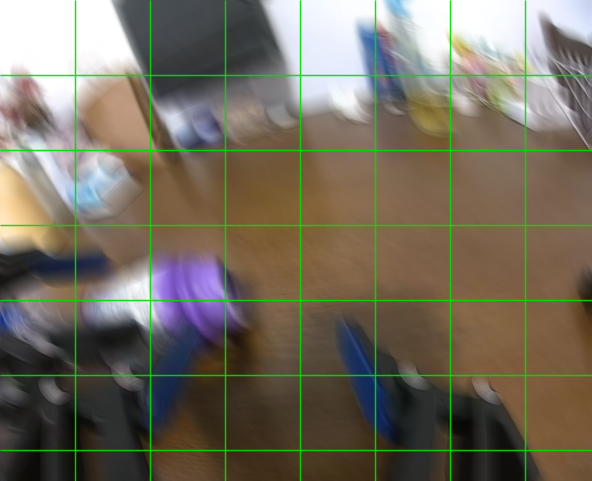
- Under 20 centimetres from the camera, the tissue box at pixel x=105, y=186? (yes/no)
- no
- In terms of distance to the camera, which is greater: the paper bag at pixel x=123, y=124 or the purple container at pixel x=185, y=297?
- the paper bag
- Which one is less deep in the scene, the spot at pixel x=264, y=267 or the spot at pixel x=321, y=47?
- the spot at pixel x=264, y=267
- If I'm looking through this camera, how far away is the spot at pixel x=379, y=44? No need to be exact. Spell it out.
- forty-three centimetres
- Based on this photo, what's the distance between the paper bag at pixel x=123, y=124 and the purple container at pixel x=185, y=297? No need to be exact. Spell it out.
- sixty-one centimetres
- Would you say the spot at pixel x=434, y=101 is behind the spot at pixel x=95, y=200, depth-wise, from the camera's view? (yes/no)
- no
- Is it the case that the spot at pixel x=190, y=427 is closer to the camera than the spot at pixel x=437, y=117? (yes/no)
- yes
